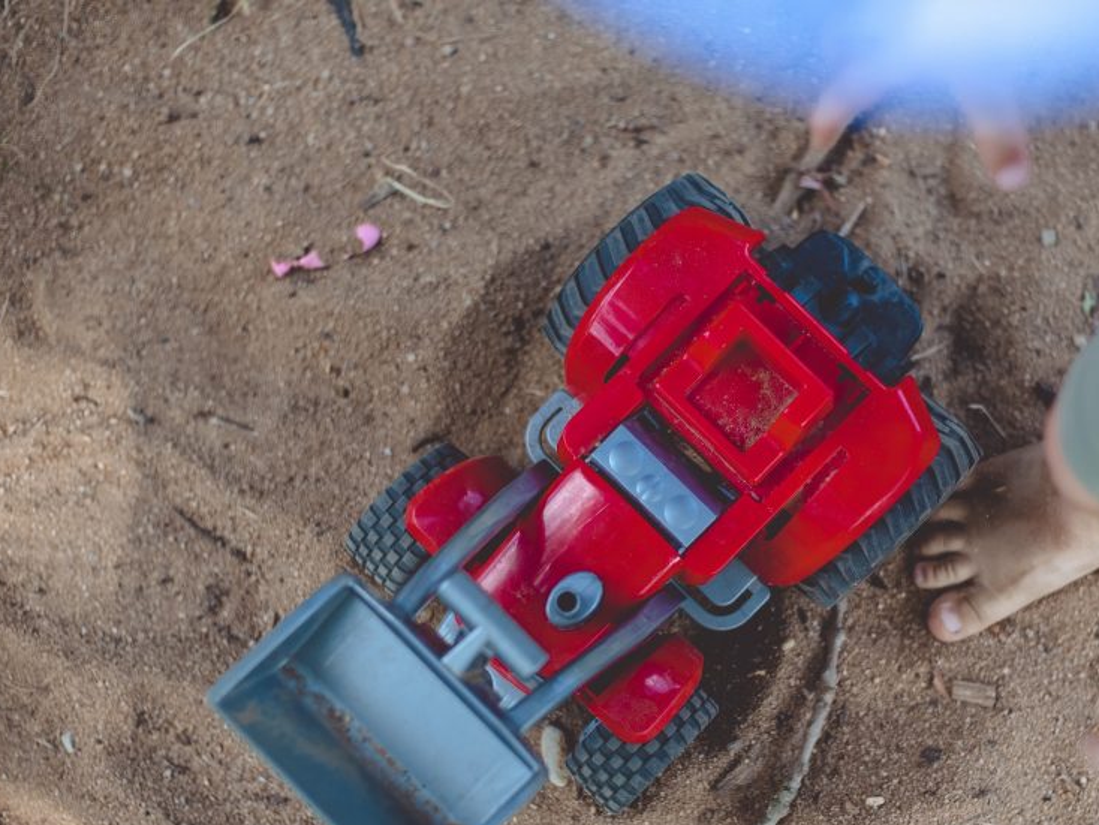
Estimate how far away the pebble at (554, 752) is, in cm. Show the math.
Opposite edges: (550, 723), (558, 788)
True size: about 3.2 cm
Apparent size = sqrt((558 - 550)^2 + (788 - 723)^2) = 65 px
Focal length: about 1820 px
Distance = focal length * true size / apparent size = 1820 * 3.2 / 65 = 89.6 cm
